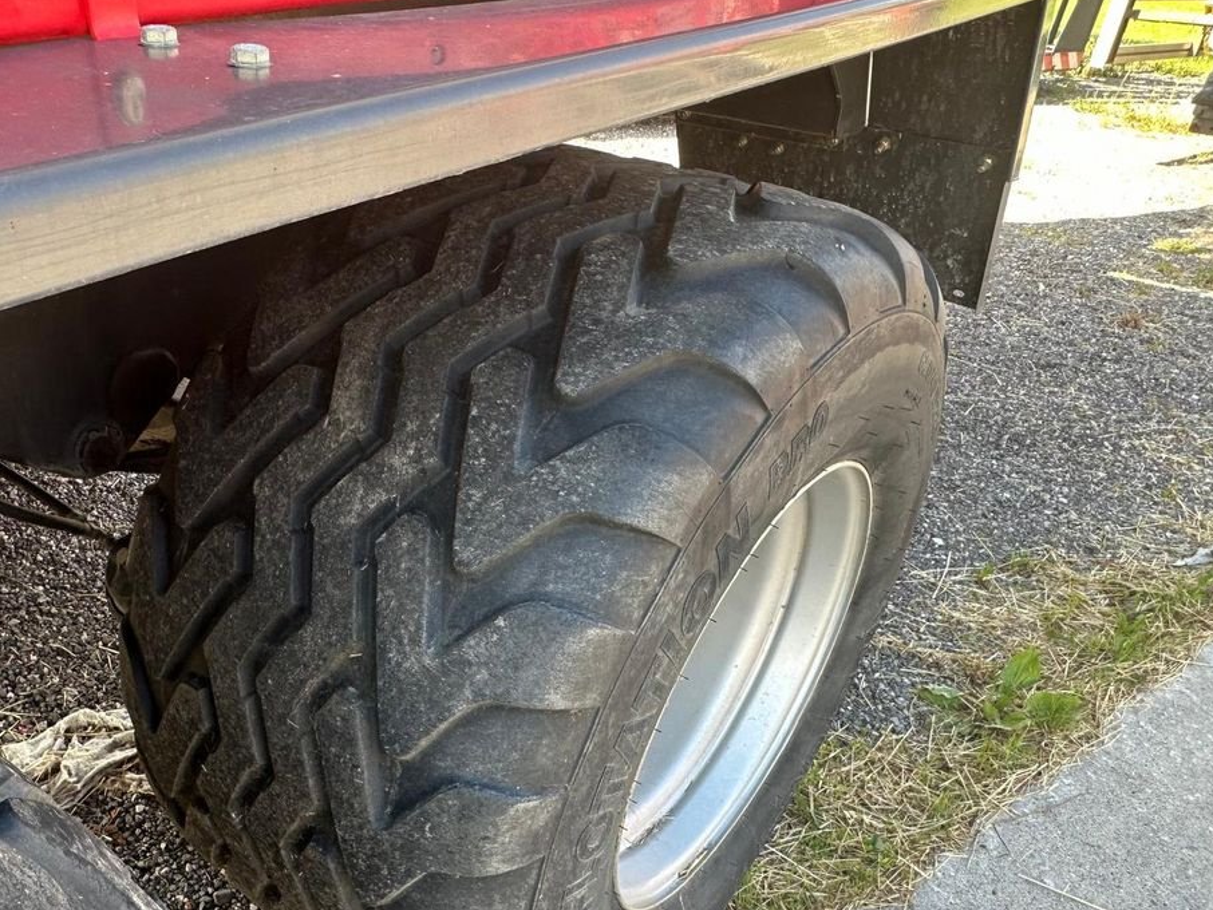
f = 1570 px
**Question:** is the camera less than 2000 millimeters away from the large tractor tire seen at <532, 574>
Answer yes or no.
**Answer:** Yes

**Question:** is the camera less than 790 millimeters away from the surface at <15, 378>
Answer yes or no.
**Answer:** No

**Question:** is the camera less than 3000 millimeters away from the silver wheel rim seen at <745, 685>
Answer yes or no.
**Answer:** Yes

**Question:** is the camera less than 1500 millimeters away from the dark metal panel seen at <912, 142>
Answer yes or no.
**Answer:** No

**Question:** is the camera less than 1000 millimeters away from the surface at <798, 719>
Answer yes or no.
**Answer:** No

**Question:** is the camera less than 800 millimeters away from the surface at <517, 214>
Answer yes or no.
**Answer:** No

